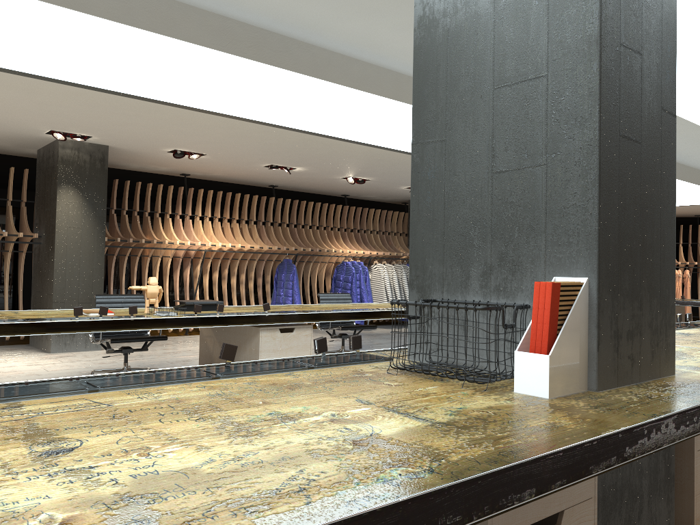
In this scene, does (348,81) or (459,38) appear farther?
(348,81)

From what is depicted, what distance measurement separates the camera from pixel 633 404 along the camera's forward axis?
185cm

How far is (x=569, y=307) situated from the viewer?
2010mm

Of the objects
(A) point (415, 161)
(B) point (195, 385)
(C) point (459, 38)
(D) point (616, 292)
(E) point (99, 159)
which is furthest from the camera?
(E) point (99, 159)

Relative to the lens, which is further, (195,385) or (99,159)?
(99,159)

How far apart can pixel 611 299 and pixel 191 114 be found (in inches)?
211

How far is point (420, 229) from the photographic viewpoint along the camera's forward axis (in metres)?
2.68

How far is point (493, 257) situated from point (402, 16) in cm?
215

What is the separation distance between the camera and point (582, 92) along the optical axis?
2112 millimetres

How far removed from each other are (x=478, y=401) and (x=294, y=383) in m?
0.63

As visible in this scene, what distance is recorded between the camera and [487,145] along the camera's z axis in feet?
7.93

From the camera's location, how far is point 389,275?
1228 cm

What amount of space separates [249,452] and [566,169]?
1.50m

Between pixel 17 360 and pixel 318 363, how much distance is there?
6070 mm

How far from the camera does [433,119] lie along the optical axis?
2.64 m

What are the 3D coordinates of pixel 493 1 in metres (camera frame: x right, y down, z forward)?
(0.57, -1.00, 2.42)

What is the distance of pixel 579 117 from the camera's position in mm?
2119

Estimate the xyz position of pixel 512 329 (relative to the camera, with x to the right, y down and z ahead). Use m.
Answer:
(0.57, 0.27, 2.12)

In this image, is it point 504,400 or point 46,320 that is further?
point 46,320

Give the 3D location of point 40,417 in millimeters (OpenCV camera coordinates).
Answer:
(-780, 417, 1529)

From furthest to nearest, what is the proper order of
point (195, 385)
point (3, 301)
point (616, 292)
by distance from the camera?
point (3, 301) > point (616, 292) > point (195, 385)

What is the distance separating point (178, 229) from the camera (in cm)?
1030

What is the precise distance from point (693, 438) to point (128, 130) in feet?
22.1
